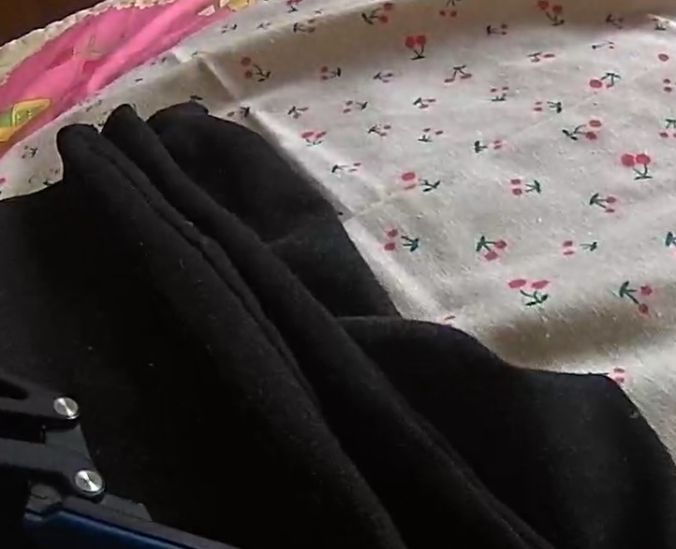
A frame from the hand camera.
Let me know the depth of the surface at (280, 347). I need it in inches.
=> Its depth is about 7.5 in.
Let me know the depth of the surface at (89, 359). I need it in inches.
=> Its depth is about 8.7 in.
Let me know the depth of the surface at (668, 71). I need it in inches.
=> Its depth is about 11.7 in.
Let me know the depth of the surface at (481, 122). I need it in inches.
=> Its depth is about 12.1 in.
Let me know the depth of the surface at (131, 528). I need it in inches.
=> Its depth is about 6.2 in.
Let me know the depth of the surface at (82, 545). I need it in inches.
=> Its depth is about 6.2 in.
